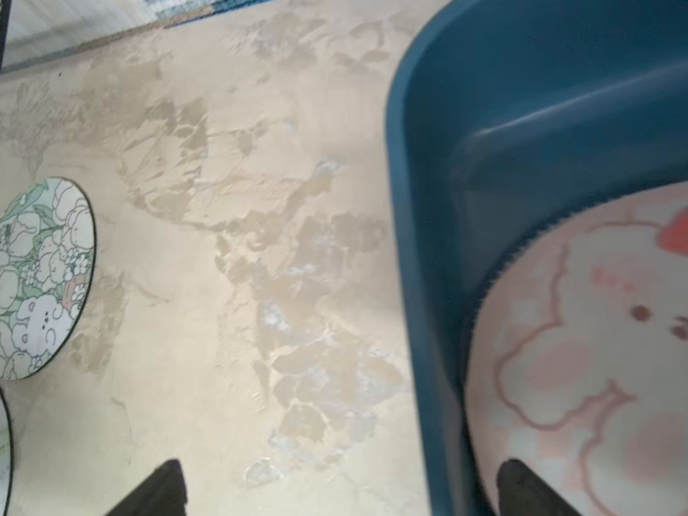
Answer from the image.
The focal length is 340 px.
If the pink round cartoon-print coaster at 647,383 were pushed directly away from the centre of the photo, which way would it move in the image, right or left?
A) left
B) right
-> B)
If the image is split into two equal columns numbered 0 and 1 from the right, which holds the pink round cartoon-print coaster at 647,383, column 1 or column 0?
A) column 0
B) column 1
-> A)
